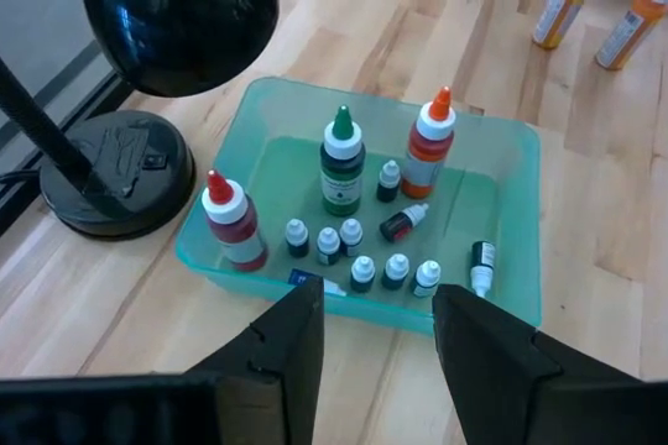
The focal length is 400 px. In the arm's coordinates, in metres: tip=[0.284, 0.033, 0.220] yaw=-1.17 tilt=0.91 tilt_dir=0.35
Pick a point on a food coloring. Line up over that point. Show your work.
Food coloring: at (356, 241)
Where the gripper would land: (343, 410)
Error right in the image ≈ 0.008 m
Error up in the image ≈ 0.121 m
Image right, in the arm's axes = (cos(yaw), sin(yaw)) = (cos(-1.17), sin(-1.17)) = (0.390, -0.921)
Image up, in the arm's axes = (-sin(yaw), cos(yaw)) = (0.921, 0.390)
Move = error right × image right + error up × image up = 0.008 × (0.390, -0.921) + 0.121 × (0.921, 0.390) = (0.115, 0.040) m
New position = tip + move = (0.284, 0.033) + (0.115, 0.040) = (0.399, 0.073) m
Distance to move = √(0.115² + 0.040²) = 0.122 m
Lined up already (within 0.02 m)? 0.122 ≥ 0.02, so no
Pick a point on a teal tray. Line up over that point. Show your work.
Teal tray: at (511, 136)
Where the gripper would land: (343, 410)
Error right in the image ≈ 0.141 m
Error up in the image ≈ 0.208 m
Image right, in the arm's axes = (cos(yaw), sin(yaw)) = (cos(-1.17), sin(-1.17)) = (0.390, -0.921)
Image up, in the arm's axes = (-sin(yaw), cos(yaw)) = (0.921, 0.390)
Move = error right × image right + error up × image up = 0.141 × (0.390, -0.921) + 0.208 × (0.921, 0.390) = (0.247, -0.049) m
New position = tip + move = (0.284, 0.033) + (0.247, -0.049) = (0.531, -0.016) m
Distance to move = √(0.247² + (-0.049)²) = 0.252 m
Lined up already (within 0.02 m)? 0.252 ≥ 0.02, so no
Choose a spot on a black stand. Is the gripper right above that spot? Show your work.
Black stand: at (115, 173)
Where the gripper would land: (343, 410)
Error right in the image ≈ -0.203 m
Error up in the image ≈ 0.185 m
Image right, in the arm's axes = (cos(yaw), sin(yaw)) = (cos(-1.17), sin(-1.17)) = (0.390, -0.921)
Image up, in the arm's axes = (-sin(yaw), cos(yaw)) = (0.921, 0.390)
Move = error right × image right + error up × image up = -0.203 × (0.390, -0.921) + 0.185 × (0.921, 0.390) = (0.091, 0.259) m
New position = tip + move = (0.284, 0.033) + (0.091, 0.259) = (0.375, 0.292) m
Distance to move = √(0.091² + 0.259²) = 0.275 m
Lined up (within 0.02 m)? 0.275 ≥ 0.02, so no
